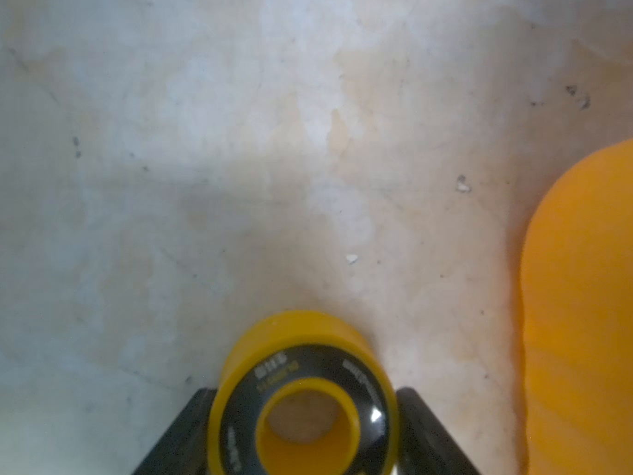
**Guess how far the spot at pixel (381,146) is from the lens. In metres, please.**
Roughly 0.105 m from the viewpoint.

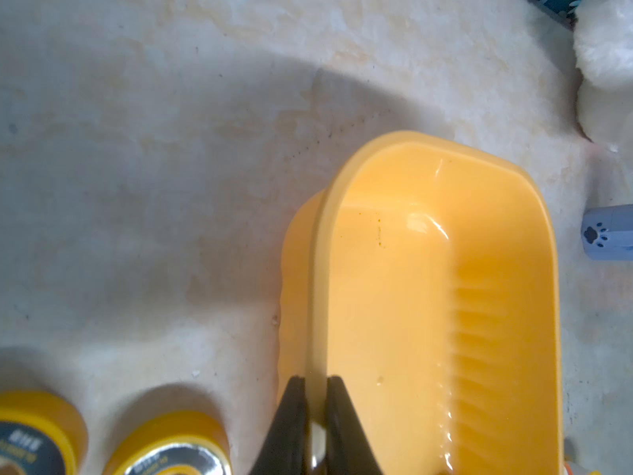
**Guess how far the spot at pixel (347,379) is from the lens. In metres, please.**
Roughly 0.158 m from the viewpoint.

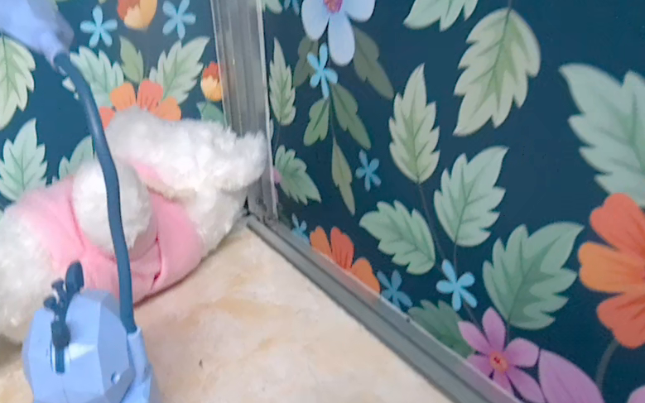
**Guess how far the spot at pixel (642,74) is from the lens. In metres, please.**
Roughly 0.290 m from the viewpoint.

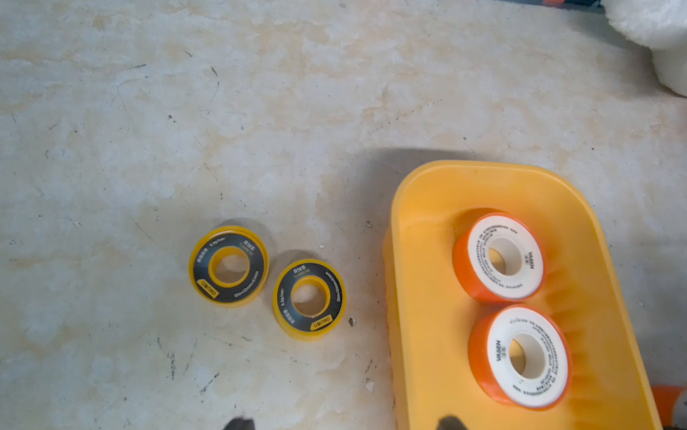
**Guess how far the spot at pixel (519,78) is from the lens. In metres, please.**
Roughly 0.389 m from the viewpoint.

